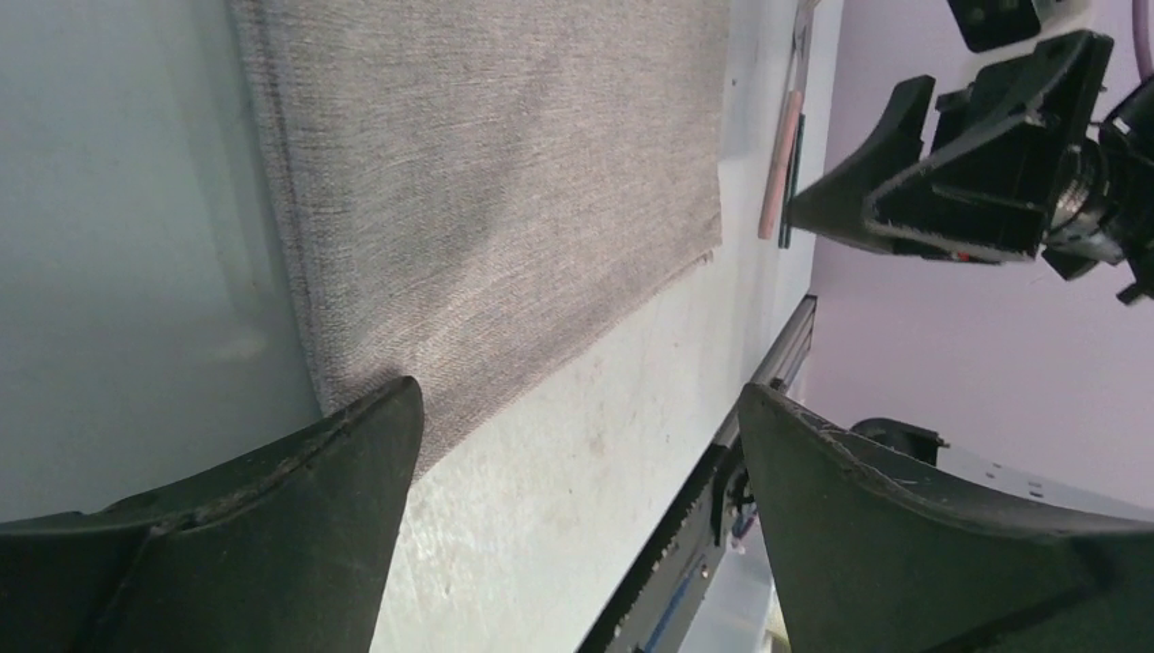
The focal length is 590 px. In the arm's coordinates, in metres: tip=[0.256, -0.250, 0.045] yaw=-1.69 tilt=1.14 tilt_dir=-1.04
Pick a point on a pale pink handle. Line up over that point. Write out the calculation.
Pale pink handle: pixel (787, 128)
Going straight down, the gripper lands at: (458, 371)
Offset right in the picture ≈ 0.378 m
Offset up in the picture ≈ 0.075 m
Picture right, in the arm's axes = (cos(yaw), sin(yaw)) = (cos(-1.69), sin(-1.69)) = (-0.119, -0.993)
Picture up, in the arm's axes = (-sin(yaw), cos(yaw)) = (0.993, -0.119)
Move = offset right × picture right + offset up × picture up = 0.378 × (-0.119, -0.993) + 0.075 × (0.993, -0.119) = (0.029, -0.384) m
Target = tip + move = (0.256, -0.250) + (0.029, -0.384) = (0.285, -0.634) m
Length of the move = √(0.029² + (-0.384)²) = 0.385 m
Lined up already (within 0.02 m)? 0.385 ≥ 0.02, so no
